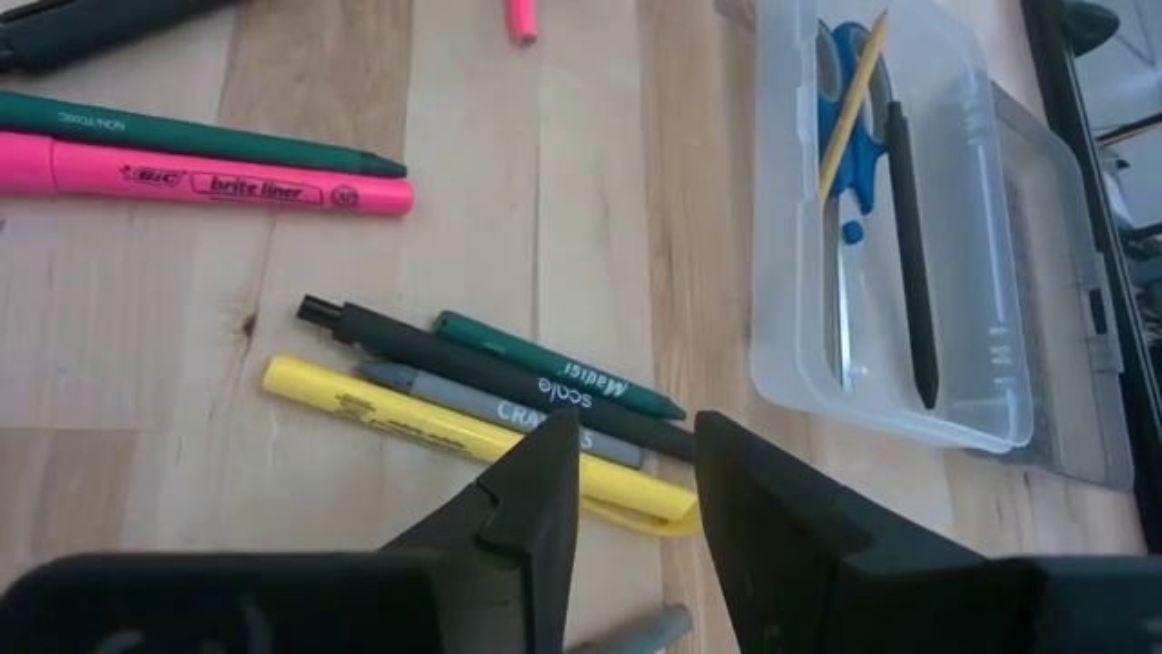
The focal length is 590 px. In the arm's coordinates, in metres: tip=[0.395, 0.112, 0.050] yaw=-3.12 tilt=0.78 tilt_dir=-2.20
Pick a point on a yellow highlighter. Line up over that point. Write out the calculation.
Yellow highlighter: pixel (469, 445)
Where the gripper would land: (497, 445)
Gap right in the image ~ -0.010 m
Gap up in the image ~ -0.001 m
Image right, in the arm's axes = (cos(yaw), sin(yaw)) = (cos(-3.12), sin(-3.12)) = (-1.000, -0.022)
Image up, in the arm's axes = (-sin(yaw), cos(yaw)) = (0.022, -1.000)
Move = gap right * image right + gap up * image up = -0.010 * (-1.000, -0.022) + (-0.001) * (0.022, -1.000) = (0.010, 0.001) m
Target = tip + move = (0.395, 0.112) + (0.010, 0.001) = (0.405, 0.113) m
Length of the move = sqrt(0.010**2 + 0.001**2) = 0.010 m
Already lined up (within 0.02 m)? 0.010 < 0.02, so yes
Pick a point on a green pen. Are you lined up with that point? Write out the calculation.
Green pen: pixel (523, 353)
Where the gripper would land: (497, 445)
Gap right in the image ~ 0.005 m
Gap up in the image ~ 0.025 m
Image right, in the arm's axes = (cos(yaw), sin(yaw)) = (cos(-3.12), sin(-3.12)) = (-1.000, -0.022)
Image up, in the arm's axes = (-sin(yaw), cos(yaw)) = (0.022, -1.000)
Move = gap right * image right + gap up * image up = 0.005 * (-1.000, -0.022) + 0.025 * (0.022, -1.000) = (-0.004, -0.025) m
Target = tip + move = (0.395, 0.112) + (-0.004, -0.025) = (0.391, 0.087) m
Length of the move = sqrt((-0.004)**2 + (-0.025)**2) = 0.025 m
Lined up (within 0.02 m)? 0.025 >= 0.02, so no
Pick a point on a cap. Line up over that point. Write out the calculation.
Cap: pixel (483, 371)
Where the gripper would land: (497, 445)
Gap right in the image ~ -0.008 m
Gap up in the image ~ 0.019 m
Image right, in the arm's axes = (cos(yaw), sin(yaw)) = (cos(-3.12), sin(-3.12)) = (-1.000, -0.022)
Image up, in the arm's axes = (-sin(yaw), cos(yaw)) = (0.022, -1.000)
Move = gap right * image right + gap up * image up = -0.008 * (-1.000, -0.022) + 0.019 * (0.022, -1.000) = (0.008, -0.019) m
Target = tip + move = (0.395, 0.112) + (0.008, -0.019) = (0.403, 0.093) m
Length of the move = sqrt(0.008**2 + (-0.019)**2) = 0.021 m
Already lined up (within 0.02 m)? 0.021 >= 0.02, so no
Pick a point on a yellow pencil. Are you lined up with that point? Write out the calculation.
Yellow pencil: pixel (850, 100)
Where the gripper would land: (497, 445)
Gap right in the image ~ 0.156 m
Gap up in the image ~ 0.155 m
Image right, in the arm's axes = (cos(yaw), sin(yaw)) = (cos(-3.12), sin(-3.12)) = (-1.000, -0.022)
Image up, in the arm's axes = (-sin(yaw), cos(yaw)) = (0.022, -1.000)
Move = gap right * image right + gap up * image up = 0.156 * (-1.000, -0.022) + 0.155 * (0.022, -1.000) = (-0.153, -0.158) m
Target = tip + move = (0.395, 0.112) + (-0.153, -0.158) = (0.242, -0.046) m
Length of the move = sqrt((-0.153)**2 + (-0.158)**2) = 0.220 m
Lined up (within 0.02 m)? 0.220 >= 0.02, so no
